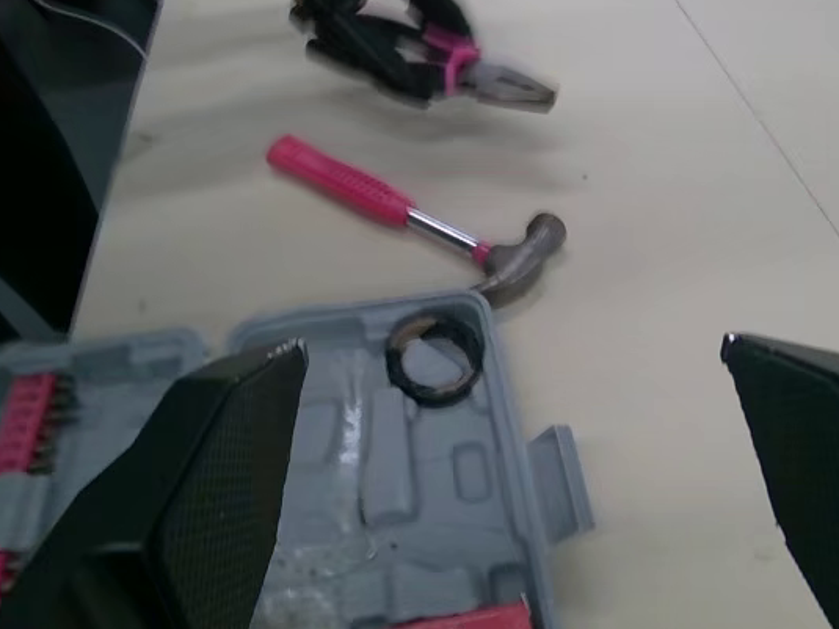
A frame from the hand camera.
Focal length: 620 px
Teleop here, how wide is the black tape roll seen at (x=424, y=327) so I can set the jaws? Measure in millimetres.
Probably around 45 mm.
Using depth, how far is the black tape roll seen at (x=424, y=327) from the hammer seen at (x=513, y=265)? Measure in millimetres.
It comes to 55 mm.
Depth of the black tape roll seen at (x=424, y=327) from the viewer? Measure in millimetres.
Close to 283 mm.
